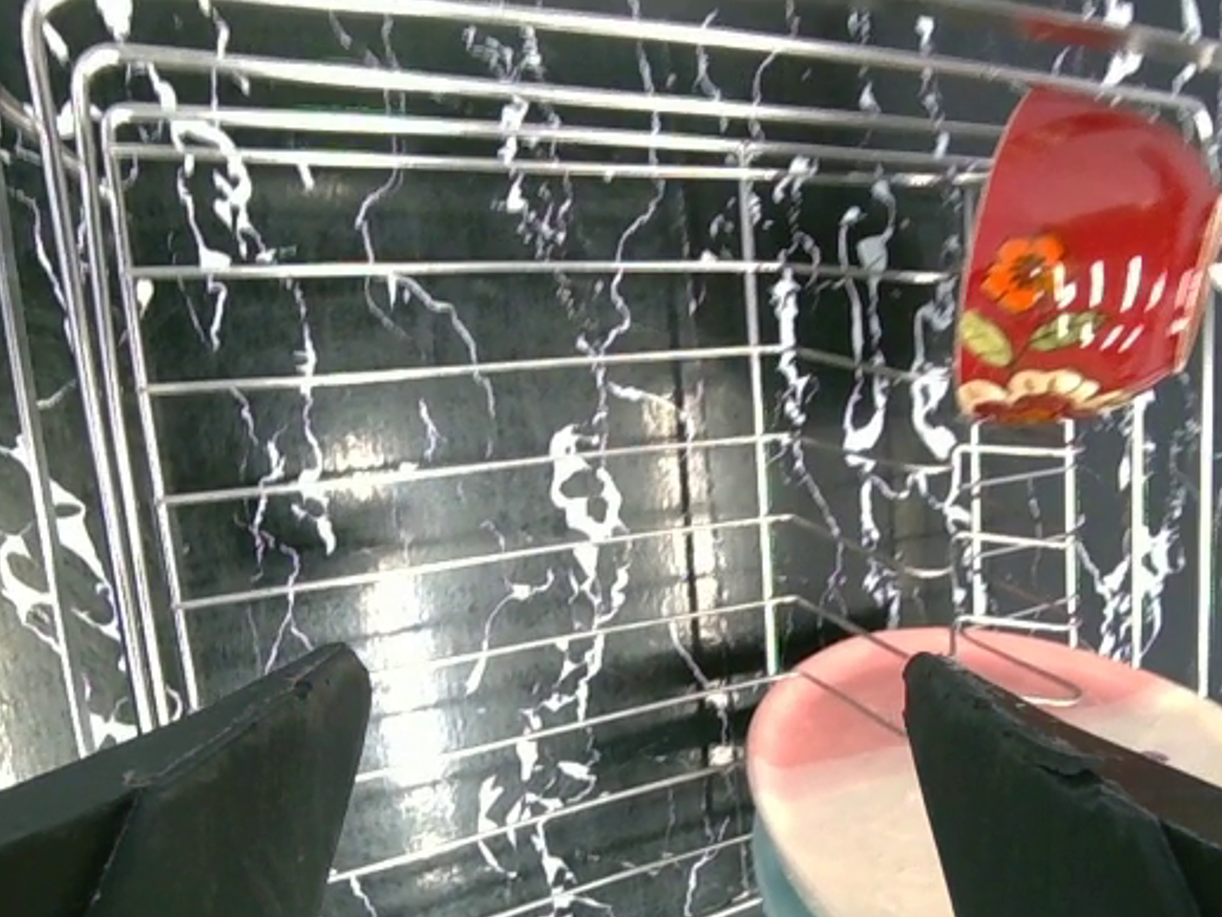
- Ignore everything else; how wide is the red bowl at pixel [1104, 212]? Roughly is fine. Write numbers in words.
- eight centimetres
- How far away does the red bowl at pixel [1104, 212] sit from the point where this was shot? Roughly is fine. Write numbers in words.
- twenty-eight centimetres
